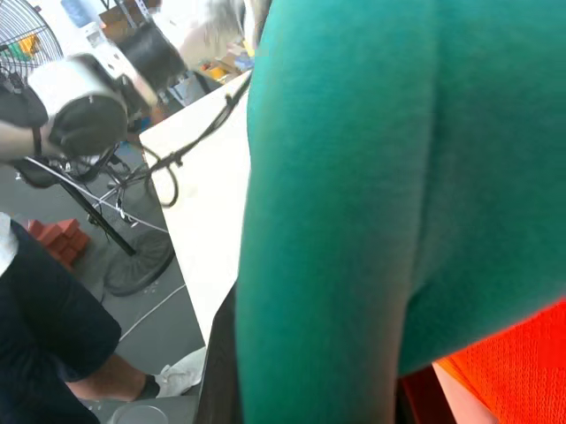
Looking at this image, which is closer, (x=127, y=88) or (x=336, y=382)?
(x=336, y=382)

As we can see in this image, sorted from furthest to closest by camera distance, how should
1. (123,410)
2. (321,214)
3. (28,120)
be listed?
(123,410), (28,120), (321,214)

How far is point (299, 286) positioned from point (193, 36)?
0.972 ft

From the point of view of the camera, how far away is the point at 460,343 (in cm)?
6.2

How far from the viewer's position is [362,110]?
54mm

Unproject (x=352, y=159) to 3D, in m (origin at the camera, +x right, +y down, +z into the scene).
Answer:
(0.011, -0.008, 0.054)

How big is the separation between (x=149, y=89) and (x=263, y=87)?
0.277 meters

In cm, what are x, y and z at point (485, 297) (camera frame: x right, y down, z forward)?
(3.6, 1.5, 5.9)

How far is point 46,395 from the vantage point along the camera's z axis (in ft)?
2.070

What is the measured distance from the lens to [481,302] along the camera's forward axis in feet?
0.196

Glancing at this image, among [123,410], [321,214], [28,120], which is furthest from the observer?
[123,410]

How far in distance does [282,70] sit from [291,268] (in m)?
0.032

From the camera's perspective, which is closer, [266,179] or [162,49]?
[266,179]

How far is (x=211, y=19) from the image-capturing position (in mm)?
291

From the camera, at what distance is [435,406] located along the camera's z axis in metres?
0.057

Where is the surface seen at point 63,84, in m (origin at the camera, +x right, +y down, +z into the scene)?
(-0.172, -0.102, 0.276)

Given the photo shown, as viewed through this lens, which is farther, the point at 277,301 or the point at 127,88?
the point at 127,88

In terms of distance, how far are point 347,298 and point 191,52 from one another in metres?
0.300

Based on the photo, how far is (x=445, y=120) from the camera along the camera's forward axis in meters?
0.054

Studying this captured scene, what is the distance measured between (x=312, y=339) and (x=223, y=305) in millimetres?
23

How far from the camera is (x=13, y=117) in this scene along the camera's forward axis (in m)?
0.266

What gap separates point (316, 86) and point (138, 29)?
0.303 meters

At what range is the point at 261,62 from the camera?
6.6cm
